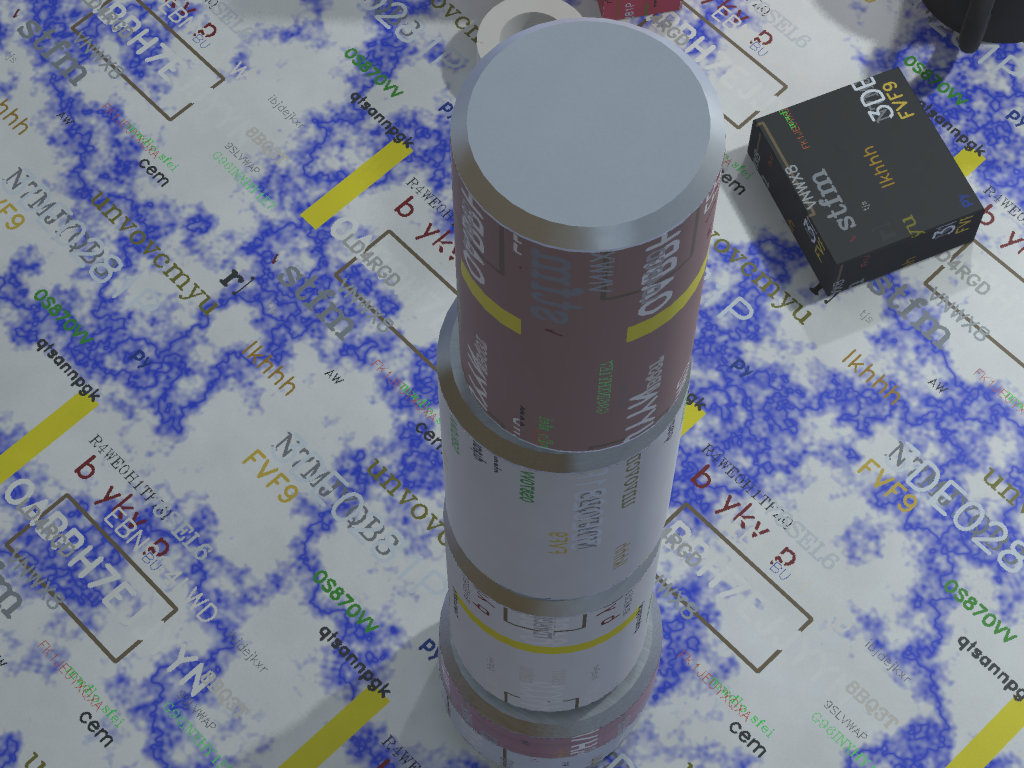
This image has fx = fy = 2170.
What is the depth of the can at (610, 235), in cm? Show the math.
Physical span ≈ 6.4 cm
Edges: (454, 235), (711, 235)
Apparent span = 711 − 454 = 257 px
Depth = focal length × physical span / apparent span = 2170 × 6.4 / 257 = 54.0 cm
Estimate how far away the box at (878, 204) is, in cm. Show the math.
Physical span ≈ 8.6 cm
Edges: (819, 96), (911, 263)
Apparent span = √((911 − 819)² + (263 − 96)²) = 191 px
Depth = focal length × physical span / apparent span = 2170 × 8.6 / 191 = 97.7 cm
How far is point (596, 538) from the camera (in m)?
0.661
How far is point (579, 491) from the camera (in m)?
0.625
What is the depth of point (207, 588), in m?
0.902
